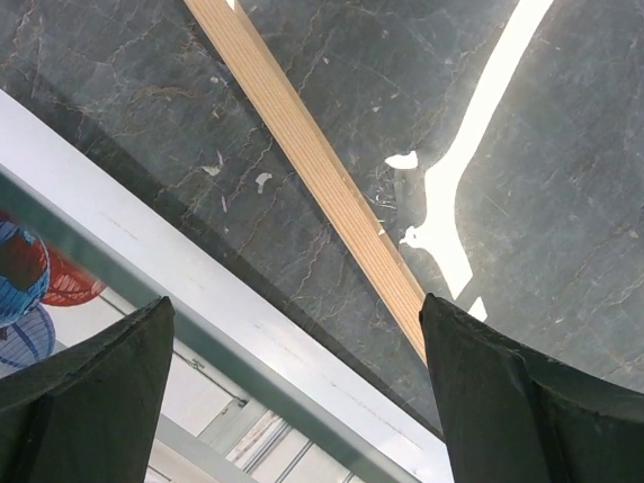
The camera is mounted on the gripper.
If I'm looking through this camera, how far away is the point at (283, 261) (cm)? 25.1 cm
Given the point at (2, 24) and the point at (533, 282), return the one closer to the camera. the point at (2, 24)
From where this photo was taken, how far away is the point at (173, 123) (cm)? 23.1 cm
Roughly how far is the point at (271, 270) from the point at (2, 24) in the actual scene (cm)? 16.8 cm
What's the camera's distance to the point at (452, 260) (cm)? 25.9 cm
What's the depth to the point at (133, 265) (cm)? 22.6 cm
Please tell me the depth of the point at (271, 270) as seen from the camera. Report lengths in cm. 25.2 cm
